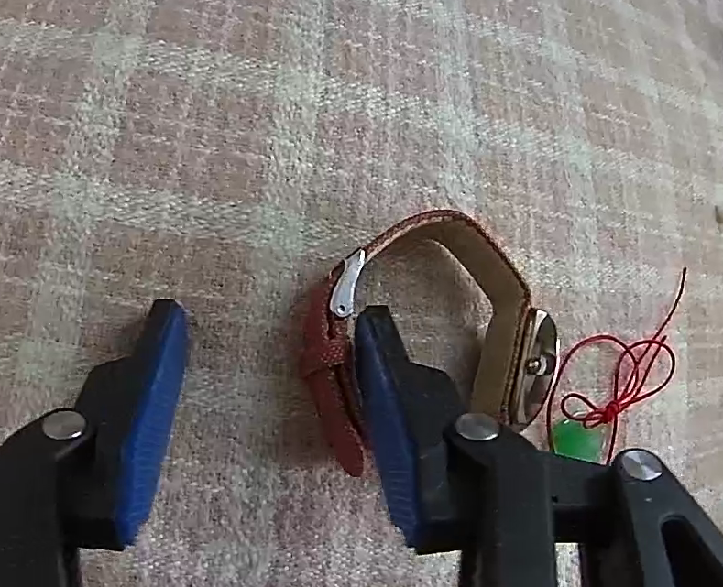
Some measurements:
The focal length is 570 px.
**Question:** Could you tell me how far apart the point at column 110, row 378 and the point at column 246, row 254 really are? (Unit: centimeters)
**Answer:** The vector from the point at column 110, row 378 to the point at column 246, row 254 has a length of 4.8 cm.

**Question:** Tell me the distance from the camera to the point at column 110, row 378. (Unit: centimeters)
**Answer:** The camera's distance to the point at column 110, row 378 comes out to 9.1 cm.

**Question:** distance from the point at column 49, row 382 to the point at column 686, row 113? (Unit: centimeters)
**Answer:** The segment joining the point at column 49, row 382 and the point at column 686, row 113 has a length of 24.8 cm.

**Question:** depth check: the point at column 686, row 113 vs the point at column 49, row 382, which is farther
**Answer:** Measured from the camera, the farther of the point at column 686, row 113 and the point at column 49, row 382 is the point at column 686, row 113.

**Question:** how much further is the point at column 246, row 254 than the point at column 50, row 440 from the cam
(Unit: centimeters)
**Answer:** In this image, the point at column 246, row 254 is behind the point at column 50, row 440 by roughly 5.4 cm.

